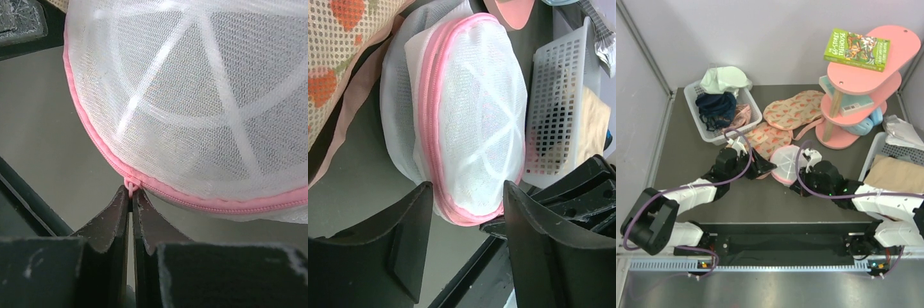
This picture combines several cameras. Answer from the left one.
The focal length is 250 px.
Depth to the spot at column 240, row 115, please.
around 0.091 meters

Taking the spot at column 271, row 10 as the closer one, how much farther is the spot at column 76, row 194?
around 0.177 meters

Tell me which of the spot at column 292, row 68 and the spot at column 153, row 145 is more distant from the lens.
the spot at column 153, row 145

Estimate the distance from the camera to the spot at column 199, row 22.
around 0.091 meters

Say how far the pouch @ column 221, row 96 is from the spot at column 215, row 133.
around 0.014 meters

